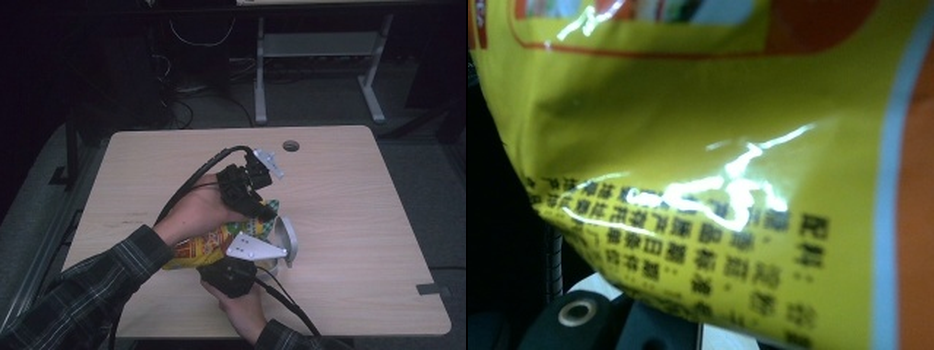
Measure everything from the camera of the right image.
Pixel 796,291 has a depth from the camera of 0.050 meters.
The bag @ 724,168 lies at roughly 0.056 meters from the camera.
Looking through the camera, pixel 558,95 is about 0.059 meters away.
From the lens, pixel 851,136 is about 0.051 meters away.
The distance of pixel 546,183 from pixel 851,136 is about 0.060 meters.
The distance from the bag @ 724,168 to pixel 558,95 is 0.035 meters.
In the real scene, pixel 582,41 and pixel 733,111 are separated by 0.030 meters, point to point.
